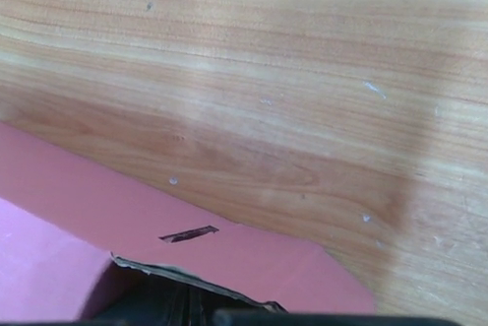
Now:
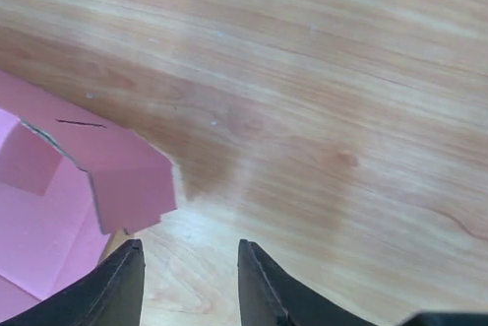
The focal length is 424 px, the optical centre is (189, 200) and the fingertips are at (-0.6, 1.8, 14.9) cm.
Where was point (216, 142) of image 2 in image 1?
[372, 246]
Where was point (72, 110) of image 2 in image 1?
[160, 206]
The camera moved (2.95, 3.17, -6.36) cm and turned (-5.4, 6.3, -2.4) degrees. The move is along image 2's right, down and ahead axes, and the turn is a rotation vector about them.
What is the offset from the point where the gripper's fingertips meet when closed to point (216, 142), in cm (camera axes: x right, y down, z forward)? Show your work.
Match in image 1: (372, 246)
Lens distortion: small
With the camera's turn undone = (372, 246) rotated by (5.4, -6.3, 2.4) degrees = (317, 211)
Shift in x = 317 - 216 = 101 px
Pixels from centre = 317 - 189 = 128 px
Depth = (focal length × move right - pixels from centre × move ahead) / shift = (424 × 2.95 - 128 × (-6.36)) / 101 = (1250.8 - (-814.08)) / 101 = 2064.88 / 101 = 20.4 cm
Right of the camera = (x - centre x) × depth / focal length = (216 - 189) × 20.4 / 424 = 1.3 cm
Down from the camera = (y - centre y) × depth / focal length = (142 - 200) × 20.4 / 424 = -2.8 cm
Offset = (right, down, depth) - fingertips = (1.3, -2.8, 20.4) - (-0.6, 1.8, 14.9) = (1.9, -4.6, 5.5) cm
Between the fingers? no
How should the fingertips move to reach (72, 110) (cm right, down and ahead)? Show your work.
Match in image 1: (160, 206)
Lens distortion: small
With the camera's turn undone = (160, 206) rotated by (5.4, -6.3, 2.4) degrees = (113, 164)
Shift in y = 164 - 110 = 54 px
Pixels from centre = 164 - 200 = -36 px
Depth = (focal length × move down - pixels from centre × move ahead) / shift = (424 × 3.17 - (-36) × (-6.36)) / 54 = (1344.08 - 228.96) / 54 = 1115.12 / 54 = 20.7 cm
Right of the camera = (x - centre x) × depth / focal length = (72 - 189) × 20.7 / 424 = -5.7 cm
Down from the camera = (y - centre y) × depth / focal length = (110 - 200) × 20.7 / 424 = -4.4 cm
Offset = (right, down, depth) - fingertips = (-5.7, -4.4, 20.7) - (-0.6, 1.8, 14.9) = (-5.1, -6.2, 5.8) cm
Between the fingers? no
